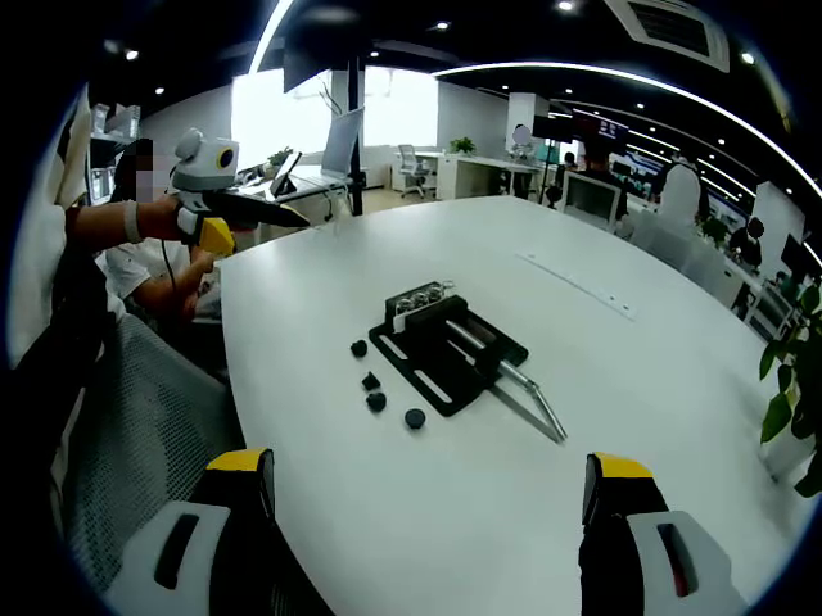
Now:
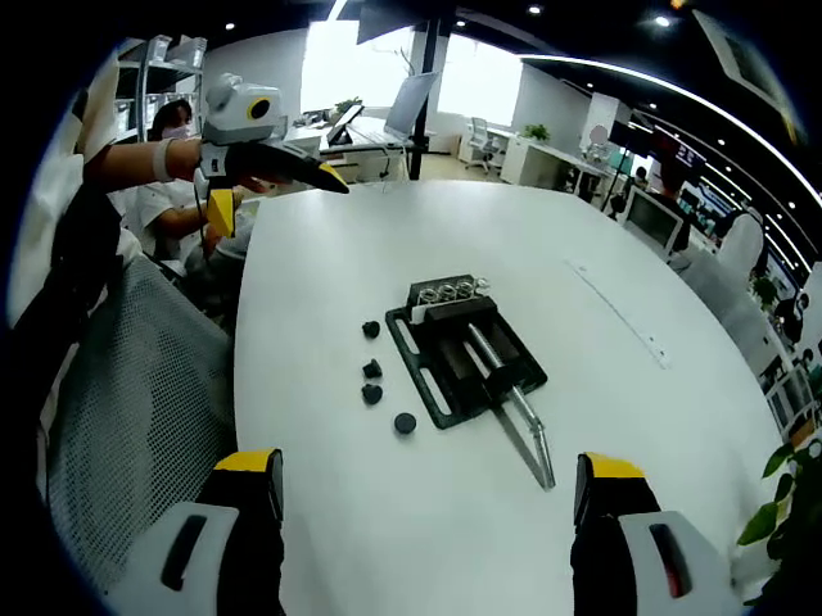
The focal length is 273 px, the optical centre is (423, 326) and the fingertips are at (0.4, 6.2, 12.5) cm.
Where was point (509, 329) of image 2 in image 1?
[481, 320]
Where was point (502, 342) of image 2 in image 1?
[479, 330]
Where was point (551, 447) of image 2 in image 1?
[551, 402]
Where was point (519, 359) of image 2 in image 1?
[498, 341]
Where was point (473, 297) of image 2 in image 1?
[443, 298]
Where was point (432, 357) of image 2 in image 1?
[420, 360]
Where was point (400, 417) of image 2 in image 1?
[409, 414]
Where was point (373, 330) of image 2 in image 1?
[361, 349]
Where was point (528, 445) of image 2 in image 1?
[531, 411]
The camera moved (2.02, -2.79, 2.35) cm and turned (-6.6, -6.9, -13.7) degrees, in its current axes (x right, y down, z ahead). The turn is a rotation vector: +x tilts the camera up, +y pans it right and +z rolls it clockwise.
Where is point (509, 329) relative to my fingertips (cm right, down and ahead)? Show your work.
Match in image 1: (481, 320)
Lens distortion: small
Without the rotation = (481, 320) rotated by (6.6, 6.9, 13.7) degrees = (520, 306)
Parallax in y = 306 − 329 = -23 px
Pixels from centre = 306 − 326 = -20 px
Depth = (focal length × move down − pixels from centre × move ahead) ÷ parallax = (273 × (-2.79) − (-20) × 2.35) ÷ (-23) = (-761.67 − (-47)) ÷ (-23) = -714.67 ÷ (-23) = 31.1 cm
Right of the camera ≈ 10.1 cm
Down from the camera ≈ 0.3 cm
Offset = (right, down, depth) − fingertips = (10.1, 0.3, 31.1) − (0.4, 6.2, 12.5) = (9.7, -5.9, 18.6) cm
Between the fingers? no
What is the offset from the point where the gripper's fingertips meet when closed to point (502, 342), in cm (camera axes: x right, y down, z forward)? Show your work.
Match in image 1: (479, 330)
Lens distortion: small
Without the rotation = (479, 330) rotated by (6.6, 6.9, 13.7) degrees = (515, 316)
Parallax in y = 316 − 342 = -26 px
Pixels from centre = 316 − 326 = -10 px
Depth = (focal length × move down − pixels from centre × move ahead) ÷ parallax = (273 × (-2.79) − (-10) × 2.35) ÷ (-26) = (-761.67 − (-23.5)) ÷ (-26) = -738.17 ÷ (-26) = 28.4 cm
Right of the camera ≈ 8.5 cm
Down from the camera ≈ 1.6 cm
Offset = (right, down, depth) − fingertips = (8.5, 1.6, 28.4) − (0.4, 6.2, 12.5) = (8.1, -4.6, 15.9) cm
Between the fingers? no
